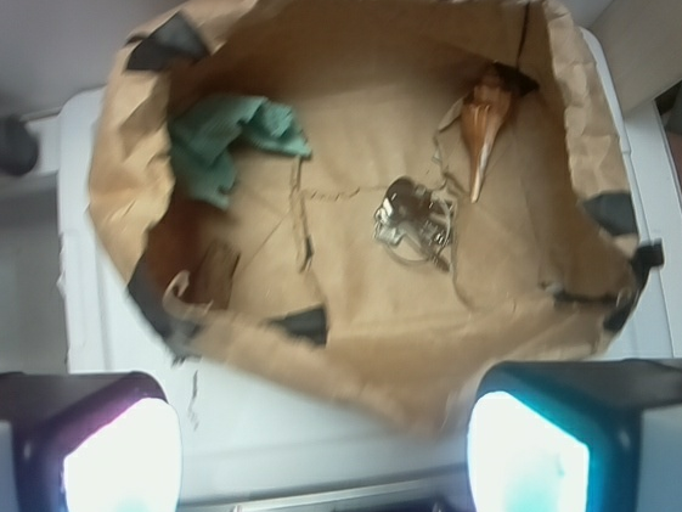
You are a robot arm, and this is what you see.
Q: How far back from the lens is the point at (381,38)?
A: Approximately 10 inches.
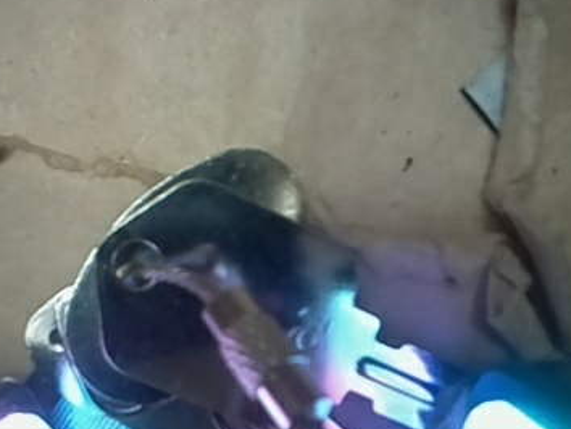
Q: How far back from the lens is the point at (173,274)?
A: Approximately 2 inches.
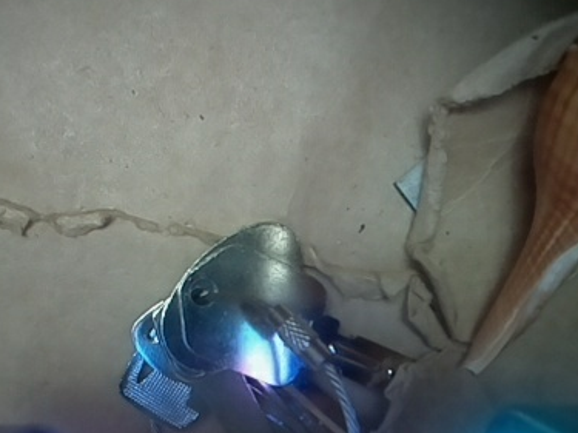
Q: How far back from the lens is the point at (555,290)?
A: Approximately 4 inches.
